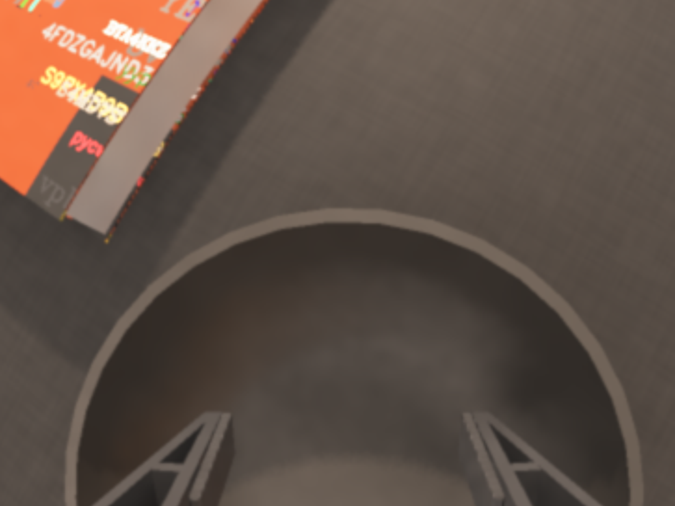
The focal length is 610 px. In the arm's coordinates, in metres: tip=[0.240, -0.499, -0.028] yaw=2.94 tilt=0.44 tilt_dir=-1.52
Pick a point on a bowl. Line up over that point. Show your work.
Bowl: pixel (350, 456)
Going straight down, the gripper lands at: (354, 429)
Error right in the image ≈ -0.002 m
Error up in the image ≈ -0.006 m
Image right, in the arm's axes = (cos(yaw), sin(yaw)) = (cos(2.94), sin(2.94)) = (-0.980, 0.200)
Image up, in the arm's axes = (-sin(yaw), cos(yaw)) = (-0.200, -0.980)
Move = error right * image right + error up * image up = -0.002 * (-0.980, 0.200) + (-0.006) * (-0.200, -0.980) = (0.003, 0.005) m
Target = tip + move = (0.240, -0.499) + (0.003, 0.005) = (0.243, -0.494) m
Length of the move = sqrt(0.003^2 + 0.005^2) = 0.006 m
Lined up before the move (within 0.02 m)? 0.006 < 0.02, so yes
